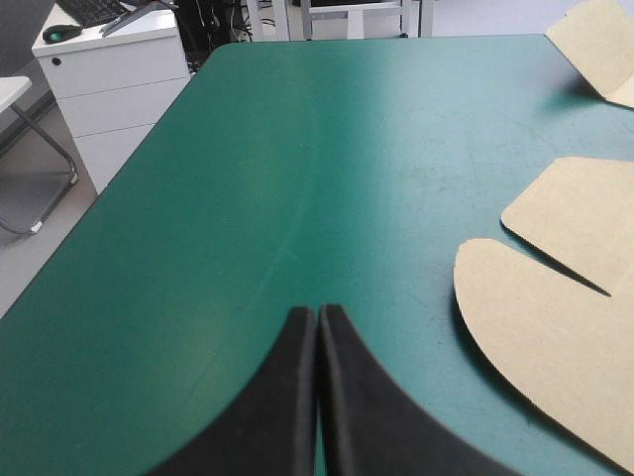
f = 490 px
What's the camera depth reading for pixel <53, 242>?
171.0 centimeters
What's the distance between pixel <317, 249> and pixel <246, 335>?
9.2 centimeters
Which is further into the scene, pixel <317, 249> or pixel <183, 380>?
Pixel <317, 249>
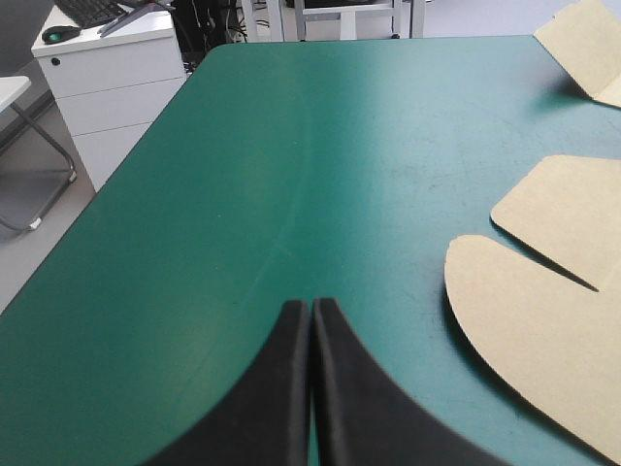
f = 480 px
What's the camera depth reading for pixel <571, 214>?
38.7 centimeters
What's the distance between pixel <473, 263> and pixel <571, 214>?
10.2 centimeters
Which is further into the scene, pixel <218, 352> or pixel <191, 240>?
Pixel <191, 240>
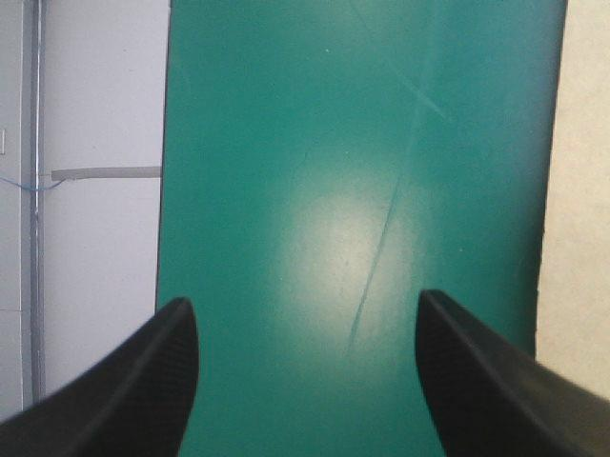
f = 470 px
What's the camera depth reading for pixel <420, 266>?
26.0 centimeters
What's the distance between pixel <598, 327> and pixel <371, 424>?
13.2 centimeters
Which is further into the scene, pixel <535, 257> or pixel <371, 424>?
Pixel <371, 424>
